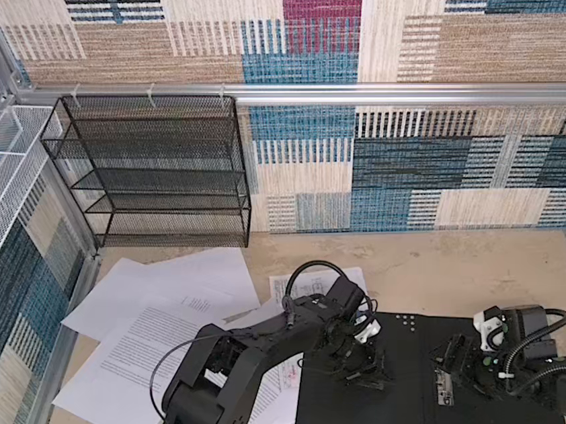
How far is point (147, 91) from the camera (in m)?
0.93
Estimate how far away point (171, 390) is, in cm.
61.0
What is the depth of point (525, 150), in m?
1.11
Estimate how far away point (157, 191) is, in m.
1.17
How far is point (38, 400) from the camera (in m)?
1.03
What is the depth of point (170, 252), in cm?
121.5
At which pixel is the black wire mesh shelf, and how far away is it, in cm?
(144, 171), 112.7 cm
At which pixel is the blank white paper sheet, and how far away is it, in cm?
(128, 283), 115.9 cm
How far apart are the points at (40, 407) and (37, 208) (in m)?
0.40
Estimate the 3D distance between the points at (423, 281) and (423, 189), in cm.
21.7
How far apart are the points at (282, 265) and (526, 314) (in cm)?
58.6
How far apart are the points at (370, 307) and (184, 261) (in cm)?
52.1
